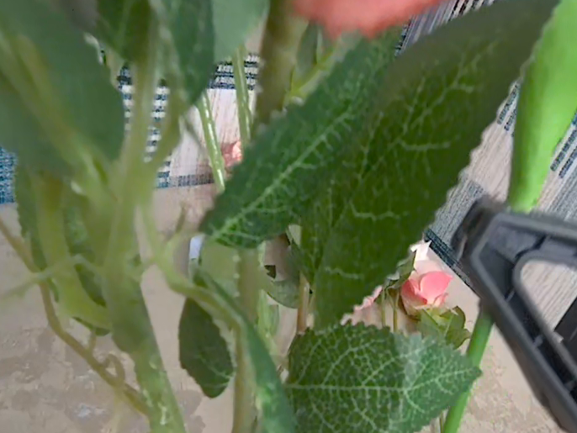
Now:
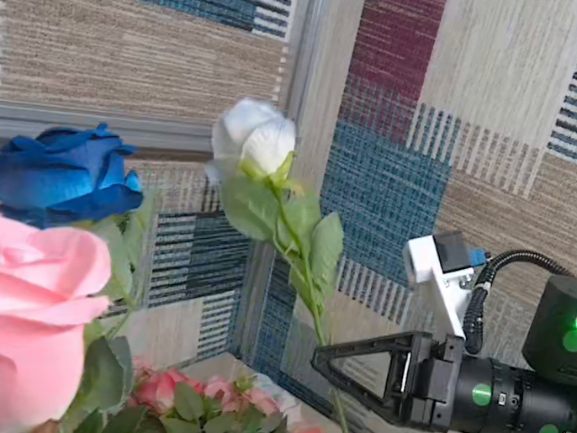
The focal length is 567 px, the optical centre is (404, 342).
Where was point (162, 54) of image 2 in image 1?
out of view
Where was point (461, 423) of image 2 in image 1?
moved
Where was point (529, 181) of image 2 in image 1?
out of view
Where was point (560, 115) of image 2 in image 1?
out of view
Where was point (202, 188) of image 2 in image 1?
out of view
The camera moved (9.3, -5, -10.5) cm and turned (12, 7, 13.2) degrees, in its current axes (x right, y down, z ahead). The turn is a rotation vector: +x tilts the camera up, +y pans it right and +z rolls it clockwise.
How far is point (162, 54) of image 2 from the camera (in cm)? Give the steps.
In image 1: out of view, so can't triangulate
Estimated depth: about 70.2 cm
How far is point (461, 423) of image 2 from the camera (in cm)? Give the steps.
In image 1: it moved, so can't triangulate
Estimated depth: about 42.0 cm
